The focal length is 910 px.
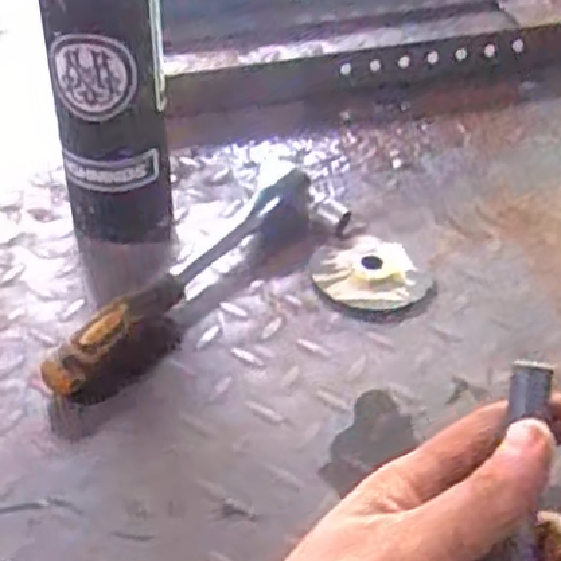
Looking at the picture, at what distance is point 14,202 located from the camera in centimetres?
68.5

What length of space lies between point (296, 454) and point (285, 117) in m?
0.374

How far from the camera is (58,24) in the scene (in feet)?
1.784

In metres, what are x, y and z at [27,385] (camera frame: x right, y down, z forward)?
(-0.154, 0.064, 0.546)

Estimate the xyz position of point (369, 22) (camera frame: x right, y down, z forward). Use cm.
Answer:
(9.1, -27.0, 94.7)

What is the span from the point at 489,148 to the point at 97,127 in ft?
1.077

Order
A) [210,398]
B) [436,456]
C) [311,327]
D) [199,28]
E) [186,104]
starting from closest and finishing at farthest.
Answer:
[436,456] → [210,398] → [311,327] → [186,104] → [199,28]

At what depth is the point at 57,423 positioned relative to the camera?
52.6 centimetres

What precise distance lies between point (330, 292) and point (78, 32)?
23.4 cm

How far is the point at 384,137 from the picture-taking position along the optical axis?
30.30 inches

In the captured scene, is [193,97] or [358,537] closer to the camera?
[358,537]

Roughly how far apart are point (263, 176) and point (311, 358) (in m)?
0.195

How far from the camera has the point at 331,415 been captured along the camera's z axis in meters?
0.539

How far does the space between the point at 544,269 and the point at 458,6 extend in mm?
418

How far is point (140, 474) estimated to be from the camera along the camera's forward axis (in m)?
0.496

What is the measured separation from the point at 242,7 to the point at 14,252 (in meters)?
0.411

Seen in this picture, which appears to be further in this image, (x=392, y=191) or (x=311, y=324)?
(x=392, y=191)

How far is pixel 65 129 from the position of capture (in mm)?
588

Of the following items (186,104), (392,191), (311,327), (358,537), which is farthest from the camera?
(186,104)

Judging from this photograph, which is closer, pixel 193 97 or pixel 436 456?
pixel 436 456

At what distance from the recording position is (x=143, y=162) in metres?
0.614

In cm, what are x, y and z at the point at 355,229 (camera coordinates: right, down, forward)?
(5.2, -3.7, 65.9)

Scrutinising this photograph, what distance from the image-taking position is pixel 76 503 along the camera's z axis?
1.587ft
